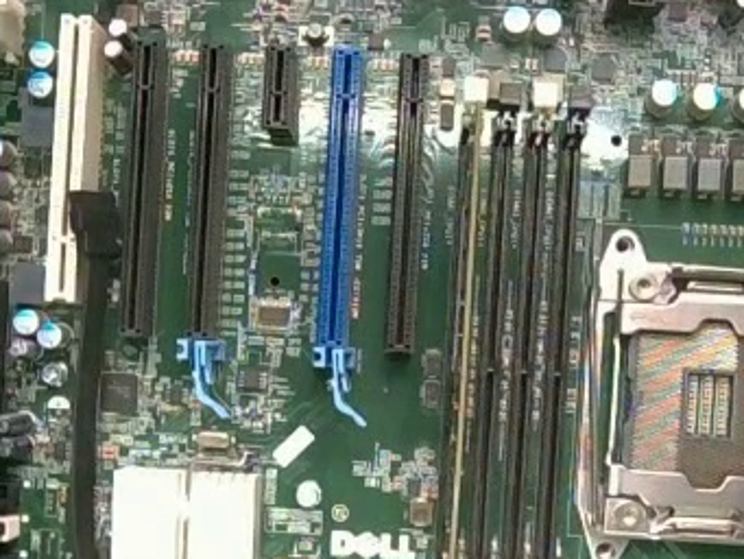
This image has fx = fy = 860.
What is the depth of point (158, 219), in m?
0.269
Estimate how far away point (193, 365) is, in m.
0.261
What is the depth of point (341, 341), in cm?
26.1
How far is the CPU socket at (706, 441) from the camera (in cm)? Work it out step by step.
True size ~ 8.5 cm
Edges: (701, 543), (716, 266)
Apparent size = sqrt((716 - 701)**2 + (543 - 266)**2) = 277 px
Depth = focal length * true size / apparent size = 860 * 8.5 / 277 = 26.4 cm
